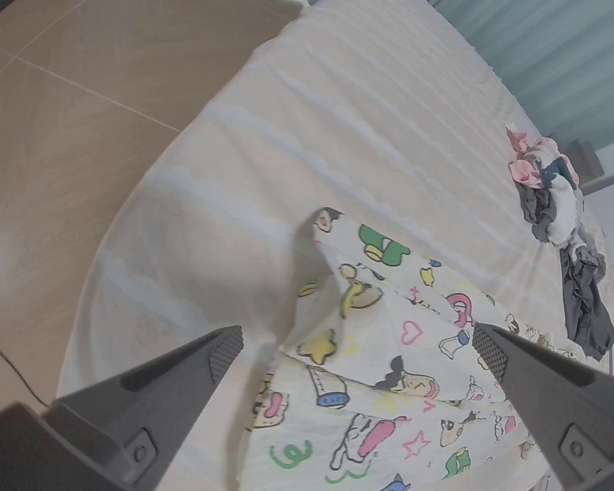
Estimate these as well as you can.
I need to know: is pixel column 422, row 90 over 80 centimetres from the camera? No
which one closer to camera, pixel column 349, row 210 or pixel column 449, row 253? pixel column 349, row 210
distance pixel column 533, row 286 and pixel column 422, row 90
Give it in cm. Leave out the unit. 42.2
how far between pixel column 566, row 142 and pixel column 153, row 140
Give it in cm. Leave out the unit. 243.8
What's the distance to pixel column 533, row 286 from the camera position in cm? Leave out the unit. 33.9
